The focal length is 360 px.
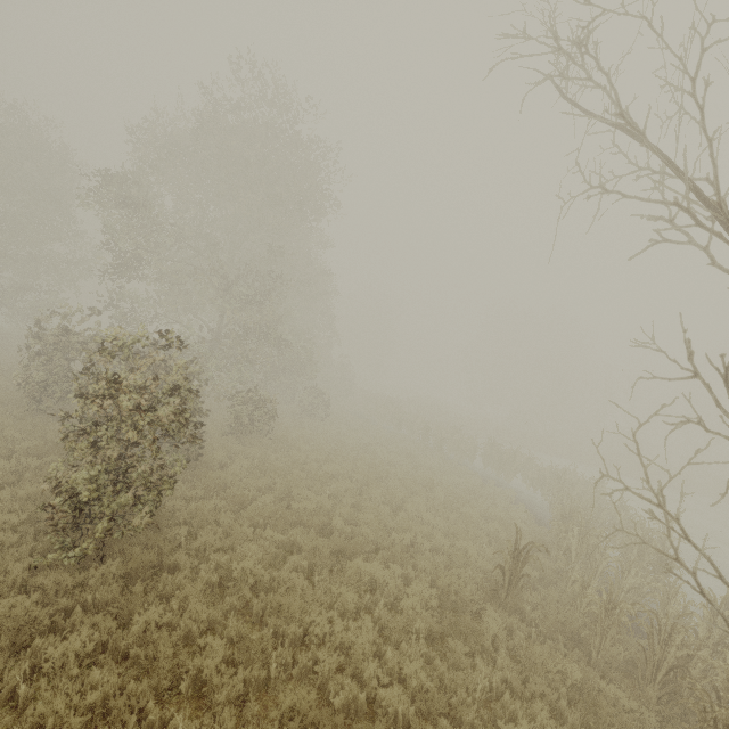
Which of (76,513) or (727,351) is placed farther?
(727,351)

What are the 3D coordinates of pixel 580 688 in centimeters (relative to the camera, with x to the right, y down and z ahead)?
(380, 571, 642)

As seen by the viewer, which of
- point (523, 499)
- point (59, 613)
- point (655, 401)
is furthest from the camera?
point (655, 401)

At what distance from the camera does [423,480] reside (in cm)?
1520

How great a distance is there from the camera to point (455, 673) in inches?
229

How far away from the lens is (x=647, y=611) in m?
6.53

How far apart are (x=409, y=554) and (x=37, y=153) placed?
31671 mm

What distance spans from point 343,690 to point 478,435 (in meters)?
31.5

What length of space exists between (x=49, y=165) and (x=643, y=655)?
3387cm

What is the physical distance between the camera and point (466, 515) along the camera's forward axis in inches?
471

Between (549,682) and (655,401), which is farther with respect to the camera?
(655,401)

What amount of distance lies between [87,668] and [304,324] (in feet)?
91.1

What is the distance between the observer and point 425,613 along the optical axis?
22.5ft

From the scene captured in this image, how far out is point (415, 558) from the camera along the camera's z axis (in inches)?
363

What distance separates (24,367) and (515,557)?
17.4m

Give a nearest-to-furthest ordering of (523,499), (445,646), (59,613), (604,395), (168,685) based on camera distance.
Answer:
(168,685) → (59,613) → (445,646) → (523,499) → (604,395)

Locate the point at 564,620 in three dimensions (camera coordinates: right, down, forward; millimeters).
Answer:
(4503, 5760, 8211)

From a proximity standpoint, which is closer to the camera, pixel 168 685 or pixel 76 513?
pixel 168 685

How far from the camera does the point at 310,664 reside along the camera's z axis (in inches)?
215

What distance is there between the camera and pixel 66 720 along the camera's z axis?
3.76m

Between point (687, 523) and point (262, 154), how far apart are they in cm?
3203

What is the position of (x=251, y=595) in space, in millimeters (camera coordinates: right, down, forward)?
(-2027, 4126, 6520)

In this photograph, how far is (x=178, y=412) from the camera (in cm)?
646
